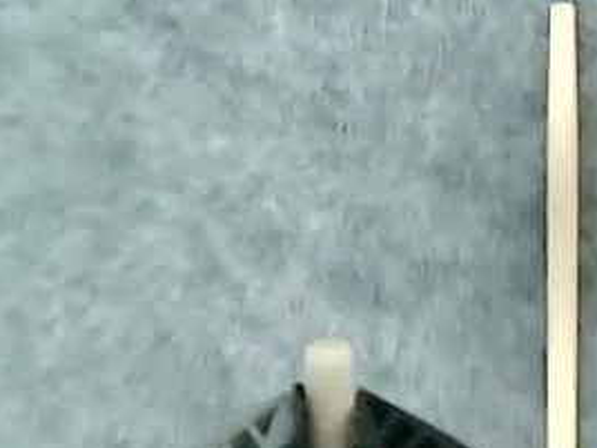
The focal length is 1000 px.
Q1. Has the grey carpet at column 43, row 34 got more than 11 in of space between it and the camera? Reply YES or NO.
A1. NO

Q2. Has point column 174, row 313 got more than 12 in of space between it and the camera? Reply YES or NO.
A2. NO

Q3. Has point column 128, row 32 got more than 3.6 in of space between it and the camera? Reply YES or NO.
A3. YES

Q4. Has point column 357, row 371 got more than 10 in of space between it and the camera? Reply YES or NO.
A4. NO

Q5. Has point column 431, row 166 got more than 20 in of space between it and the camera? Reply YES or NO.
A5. NO

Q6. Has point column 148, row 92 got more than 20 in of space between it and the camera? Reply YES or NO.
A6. NO

